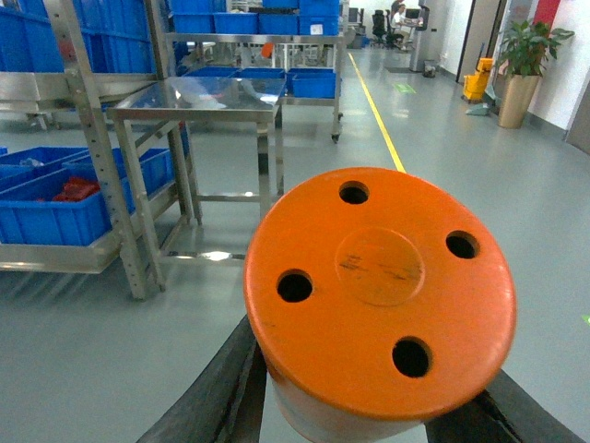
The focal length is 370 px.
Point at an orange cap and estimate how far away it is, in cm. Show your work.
Pixel: (380, 295)
Edge pixels: (252, 240), (508, 350)
Size in the image = √((508 - 252)² + (350 - 240)²) = 279 px
Real size ≈ 5.0 cm
Distance = focal length × real size / size in the image = 370 × 5.0 / 279 = 6.6 cm
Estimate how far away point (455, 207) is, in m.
0.069
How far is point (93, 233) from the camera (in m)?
1.296
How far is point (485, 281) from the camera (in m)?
0.064
